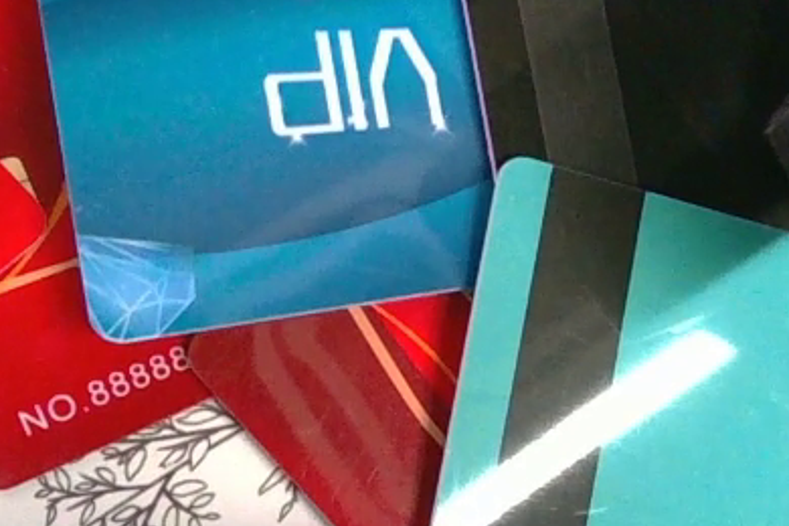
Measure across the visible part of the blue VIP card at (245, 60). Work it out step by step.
True span ~ 4.6 cm
Edge pixels: (55, 90), (465, 26)
Apparent span = sqrt((465 - 55)**2 + (90 - 26)**2) = 415 px
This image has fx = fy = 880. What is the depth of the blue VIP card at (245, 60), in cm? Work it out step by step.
Distance = focal length * true span / apparent span = 880 * 4.6 / 415 = 9.8 cm
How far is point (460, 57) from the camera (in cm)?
10.4
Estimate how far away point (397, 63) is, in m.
0.10
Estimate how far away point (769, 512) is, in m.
0.11
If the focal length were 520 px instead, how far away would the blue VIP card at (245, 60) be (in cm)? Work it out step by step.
Distance = focal length * true span / apparent span = 520 * 4.6 / 415 = 5.8 cm
